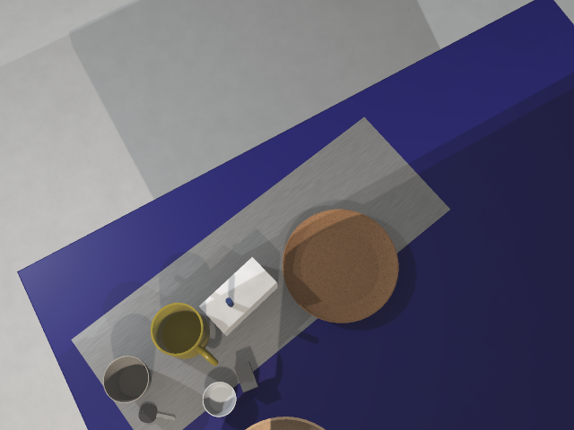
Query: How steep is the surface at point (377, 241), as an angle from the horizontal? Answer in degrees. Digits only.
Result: 18
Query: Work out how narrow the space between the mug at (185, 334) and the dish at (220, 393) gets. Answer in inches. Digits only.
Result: 1.0
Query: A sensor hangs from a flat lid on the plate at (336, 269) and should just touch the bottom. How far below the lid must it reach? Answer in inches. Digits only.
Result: 0.5
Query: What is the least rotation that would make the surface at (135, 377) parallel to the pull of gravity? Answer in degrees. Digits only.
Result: 90
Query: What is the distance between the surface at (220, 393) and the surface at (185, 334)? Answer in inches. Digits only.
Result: 4.2
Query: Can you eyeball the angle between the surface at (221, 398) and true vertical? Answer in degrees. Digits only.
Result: 90
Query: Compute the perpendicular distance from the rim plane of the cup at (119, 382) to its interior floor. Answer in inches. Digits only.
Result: 2.1
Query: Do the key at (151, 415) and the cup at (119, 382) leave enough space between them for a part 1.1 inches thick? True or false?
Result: False.
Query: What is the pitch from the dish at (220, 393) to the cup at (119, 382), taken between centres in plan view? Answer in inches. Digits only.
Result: 5.3
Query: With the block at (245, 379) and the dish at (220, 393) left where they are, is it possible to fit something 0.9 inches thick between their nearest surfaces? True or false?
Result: False.
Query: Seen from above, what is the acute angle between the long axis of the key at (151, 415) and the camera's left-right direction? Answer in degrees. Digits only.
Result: 11
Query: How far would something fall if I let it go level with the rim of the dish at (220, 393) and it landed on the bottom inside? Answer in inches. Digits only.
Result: 0.8
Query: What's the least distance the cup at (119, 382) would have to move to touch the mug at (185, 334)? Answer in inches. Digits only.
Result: 1.2
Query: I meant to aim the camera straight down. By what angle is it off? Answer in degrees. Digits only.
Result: 17
